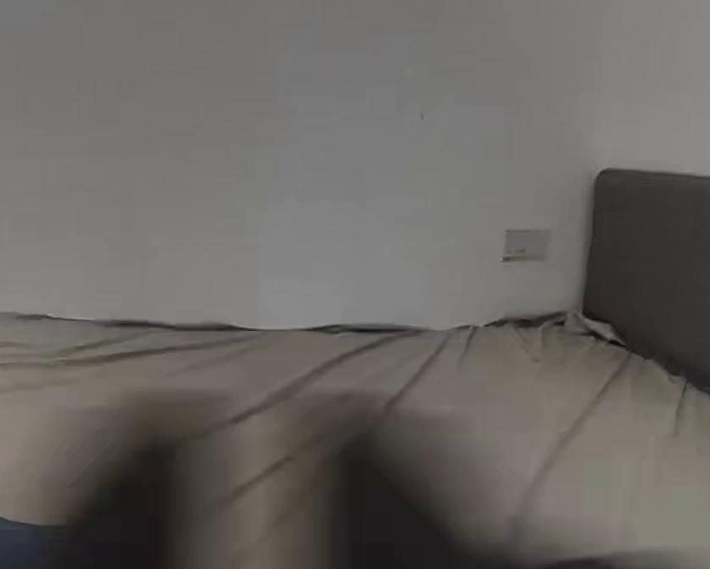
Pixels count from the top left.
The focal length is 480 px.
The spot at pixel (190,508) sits 0.7 m from the camera.
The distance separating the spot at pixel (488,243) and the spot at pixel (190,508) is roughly 1.2 m.
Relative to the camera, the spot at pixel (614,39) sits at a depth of 1.4 m.
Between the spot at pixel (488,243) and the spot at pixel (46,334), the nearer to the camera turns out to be the spot at pixel (46,334).
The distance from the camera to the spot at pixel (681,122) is 1.2 m.
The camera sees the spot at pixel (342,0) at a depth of 1.2 m.
